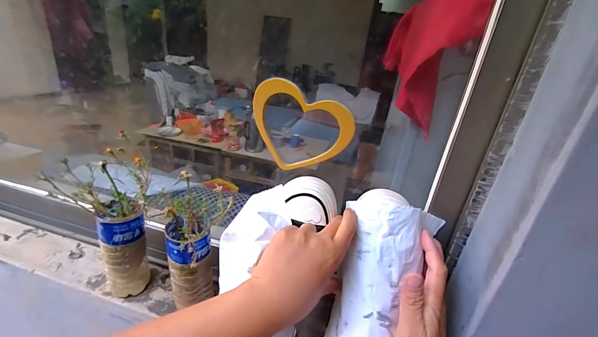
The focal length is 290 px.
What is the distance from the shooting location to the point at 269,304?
10.67 inches

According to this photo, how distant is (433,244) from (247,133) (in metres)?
2.22

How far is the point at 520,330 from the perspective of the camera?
296mm

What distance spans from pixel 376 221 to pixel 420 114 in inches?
9.57

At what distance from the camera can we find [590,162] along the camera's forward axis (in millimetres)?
226

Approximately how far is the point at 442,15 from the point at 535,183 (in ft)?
0.96

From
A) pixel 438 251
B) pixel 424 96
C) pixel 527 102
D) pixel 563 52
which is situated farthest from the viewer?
pixel 424 96

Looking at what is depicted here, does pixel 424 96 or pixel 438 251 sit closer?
pixel 438 251

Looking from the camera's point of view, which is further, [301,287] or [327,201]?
[327,201]

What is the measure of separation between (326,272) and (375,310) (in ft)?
0.27

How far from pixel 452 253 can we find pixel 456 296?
0.05 meters

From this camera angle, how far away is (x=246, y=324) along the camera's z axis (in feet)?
0.84

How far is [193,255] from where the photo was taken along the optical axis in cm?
40.2

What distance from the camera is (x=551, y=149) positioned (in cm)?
24.7

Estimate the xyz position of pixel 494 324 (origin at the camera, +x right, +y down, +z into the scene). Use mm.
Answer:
(203, 162, 299)

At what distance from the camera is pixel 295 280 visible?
287mm

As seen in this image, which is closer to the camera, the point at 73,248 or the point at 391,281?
the point at 391,281

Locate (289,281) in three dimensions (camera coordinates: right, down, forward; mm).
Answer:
(-9, 112, 285)

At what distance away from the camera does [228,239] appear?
0.35 metres

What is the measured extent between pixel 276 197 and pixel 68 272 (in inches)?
17.31

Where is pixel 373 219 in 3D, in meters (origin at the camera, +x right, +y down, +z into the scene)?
(0.092, 0.063, 0.355)

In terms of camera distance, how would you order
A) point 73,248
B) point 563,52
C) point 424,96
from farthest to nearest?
1. point 73,248
2. point 424,96
3. point 563,52

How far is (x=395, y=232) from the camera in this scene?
0.35m
